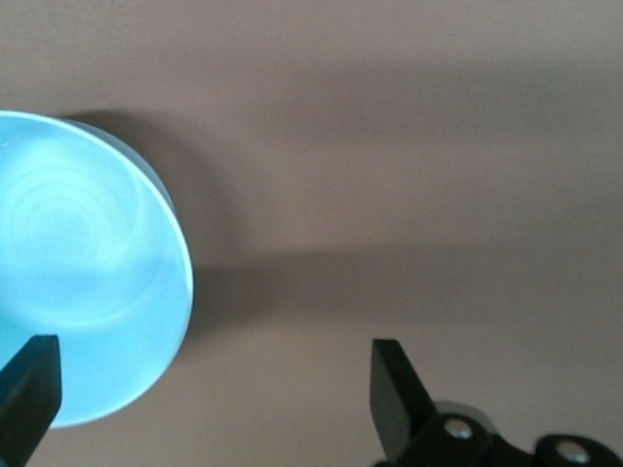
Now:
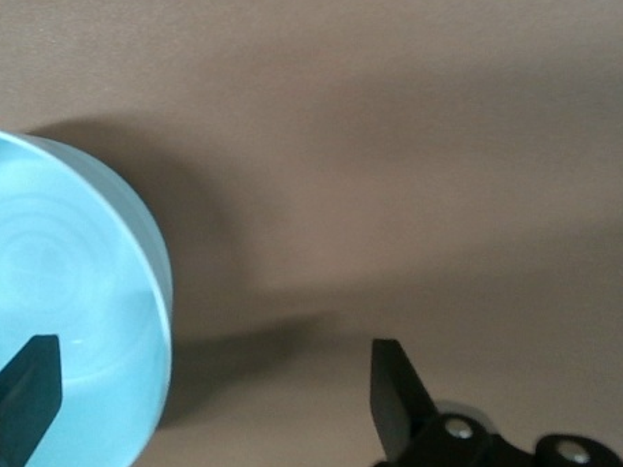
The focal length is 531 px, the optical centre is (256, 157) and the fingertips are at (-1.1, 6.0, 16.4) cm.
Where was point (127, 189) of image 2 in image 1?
[149, 170]
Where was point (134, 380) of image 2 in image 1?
[138, 326]
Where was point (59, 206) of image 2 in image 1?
[85, 178]
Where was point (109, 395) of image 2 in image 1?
[116, 336]
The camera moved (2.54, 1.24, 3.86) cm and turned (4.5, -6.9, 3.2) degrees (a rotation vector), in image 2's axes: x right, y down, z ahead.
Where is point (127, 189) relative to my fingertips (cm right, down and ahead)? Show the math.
Same point in image 1: (149, 170)
Lens distortion: small
With the camera's turn undone = (149, 170) rotated by (-4.5, 6.9, -3.2) degrees = (216, 215)
Disparity in x = 216 - 127 = 89 px
Pixels from centre = 216 - 256 = -40 px
Depth = (focal length * move right - pixels from centre * move ahead) / disparity = (531 * 2.54 - (-40) * 3.86) / 89 = (1348.74 - (-154.4)) / 89 = 1503.14 / 89 = 16.9 cm
Right of the camera = (x - centre x) * depth / focal length = (127 - 256) * 16.9 / 531 = -4.1 cm
Down from the camera = (y - centre y) * depth / focal length = (189 - 157) * 16.9 / 531 = 1.0 cm
From the fingertips = (right, down, depth) - fingertips = (-4.1, 1.0, 16.9) - (-1.1, 6.0, 16.4) = (-3.0, -5.0, 0.5) cm
Would closing now pinch that exact spot? no
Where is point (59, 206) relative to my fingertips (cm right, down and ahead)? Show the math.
Same point in image 1: (85, 178)
Lens distortion: small
With the camera's turn undone = (85, 178) rotated by (-4.5, 6.9, -3.2) degrees = (155, 226)
Disparity in x = 155 - 59 = 96 px
Pixels from centre = 155 - 256 = -101 px
Depth = (focal length * move right - pixels from centre * move ahead) / disparity = (531 * 2.54 - (-101) * 3.86) / 96 = (1348.74 - (-389.86)) / 96 = 1738.6 / 96 = 18.1 cm
Right of the camera = (x - centre x) * depth / focal length = (59 - 256) * 18.1 / 531 = -6.7 cm
Down from the camera = (y - centre y) * depth / focal length = (206 - 157) * 18.1 / 531 = 1.7 cm
From the fingertips = (right, down, depth) - fingertips = (-6.7, 1.7, 18.1) - (-1.1, 6.0, 16.4) = (-5.6, -4.3, 1.7) cm
Would closing now pinch that exact spot? no
